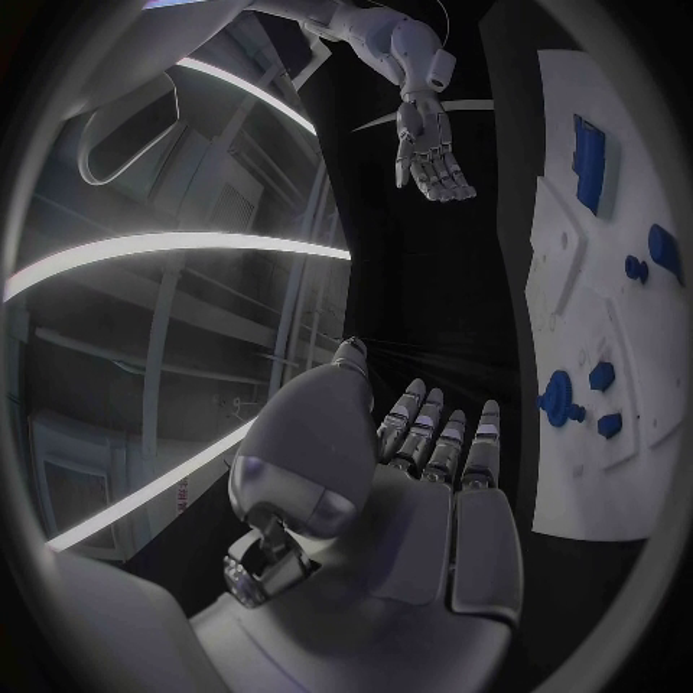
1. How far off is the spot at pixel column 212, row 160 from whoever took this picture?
Roughly 1.70 metres.
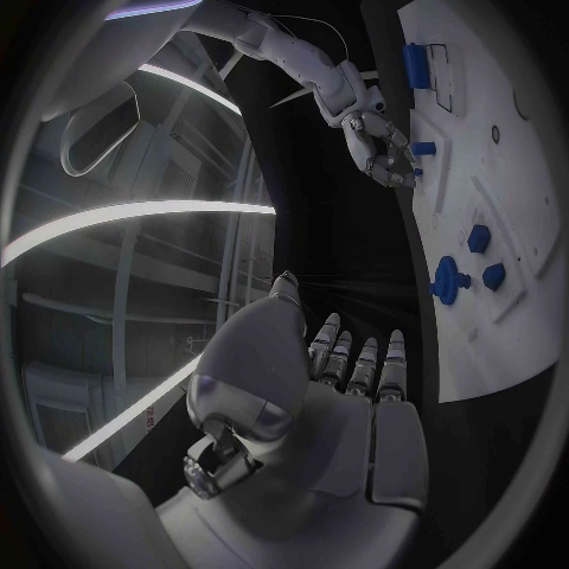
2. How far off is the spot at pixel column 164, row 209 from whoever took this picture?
Roughly 1.25 metres.
